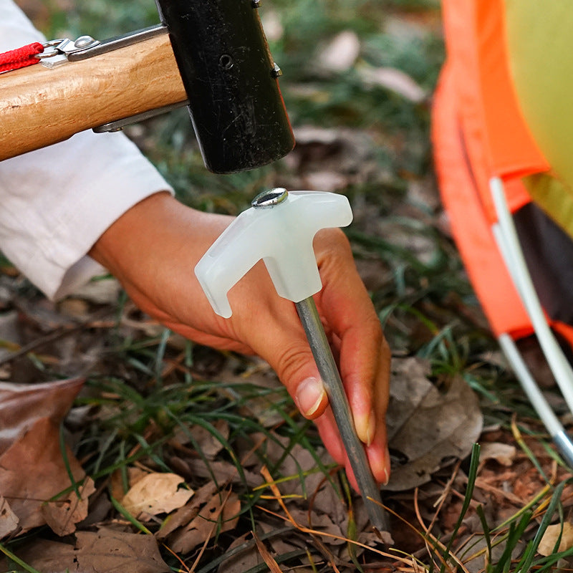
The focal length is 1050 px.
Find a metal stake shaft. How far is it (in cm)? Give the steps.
Position in the image: (342, 410)
Endpoints: (304, 301), (381, 528)
Size in pixels = sqrt((381 - 304)**2 + (528 - 301)**2) = 240 px
Real size ~ 11.6 cm
Depth = focal length * real size / size in pixels = 1050 * 11.6 / 240 = 50.8 cm
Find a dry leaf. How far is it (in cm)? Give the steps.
Position in the image: (427, 424)
Endpoints: (423, 483), (425, 362)
Size in pixels = sqrt((425 - 423)**2 + (483 - 362)**2) = 121 px
Real size ~ 7.0 cm
Depth = focal length * real size / size in pixels = 1050 * 7.0 / 121 = 60.7 cm
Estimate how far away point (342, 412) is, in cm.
50.7
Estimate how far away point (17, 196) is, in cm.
60.6
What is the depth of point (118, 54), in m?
0.49
